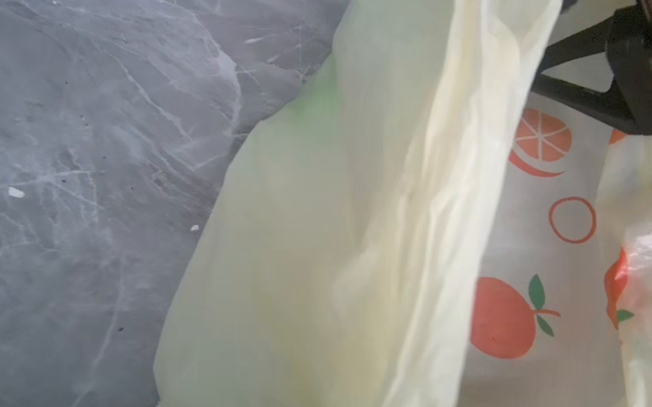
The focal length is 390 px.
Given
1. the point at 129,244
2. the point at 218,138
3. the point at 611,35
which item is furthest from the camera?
the point at 218,138

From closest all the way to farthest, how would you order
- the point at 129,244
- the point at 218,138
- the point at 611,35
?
the point at 611,35, the point at 129,244, the point at 218,138

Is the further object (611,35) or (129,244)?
(129,244)

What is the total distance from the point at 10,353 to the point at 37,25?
14.9cm

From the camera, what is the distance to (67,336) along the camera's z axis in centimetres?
17.0

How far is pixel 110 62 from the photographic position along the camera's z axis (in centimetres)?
22.5

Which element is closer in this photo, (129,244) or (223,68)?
(129,244)

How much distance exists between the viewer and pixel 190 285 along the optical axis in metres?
0.19

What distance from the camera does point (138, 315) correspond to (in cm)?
17.9

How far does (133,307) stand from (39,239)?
0.151 feet

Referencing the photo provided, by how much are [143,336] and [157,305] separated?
1.3 cm

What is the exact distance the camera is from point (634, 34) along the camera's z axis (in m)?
0.15

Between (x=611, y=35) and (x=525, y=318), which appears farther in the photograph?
(x=525, y=318)

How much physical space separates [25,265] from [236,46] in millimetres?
150

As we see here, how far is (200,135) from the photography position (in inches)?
8.69

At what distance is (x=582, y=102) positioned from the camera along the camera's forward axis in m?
0.19

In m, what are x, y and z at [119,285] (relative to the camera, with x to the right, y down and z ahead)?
(-0.087, 0.034, 0.183)

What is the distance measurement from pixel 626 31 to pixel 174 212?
21.5cm

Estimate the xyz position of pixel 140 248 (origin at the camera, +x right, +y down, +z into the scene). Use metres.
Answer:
(-0.082, 0.020, 0.190)

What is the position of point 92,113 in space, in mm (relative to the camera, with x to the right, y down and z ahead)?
(-110, -40, 211)

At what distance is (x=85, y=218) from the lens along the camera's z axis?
0.625 ft

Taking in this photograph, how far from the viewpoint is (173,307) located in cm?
18.3
